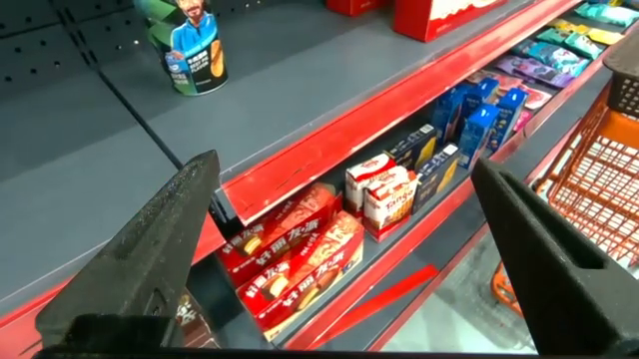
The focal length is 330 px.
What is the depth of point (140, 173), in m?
0.27
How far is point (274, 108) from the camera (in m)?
0.32
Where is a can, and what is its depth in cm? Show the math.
Position in the image: (181, 23)
Endpoints: (158, 51), (217, 28)
Apparent size = √((217 − 158)² + (51 − 28)²) = 63 px
Real size ≈ 6.0 cm
Distance from the camera = focal length × real size / apparent size = 330 × 6.0 / 63 = 31.4 cm
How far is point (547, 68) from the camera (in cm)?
103.5
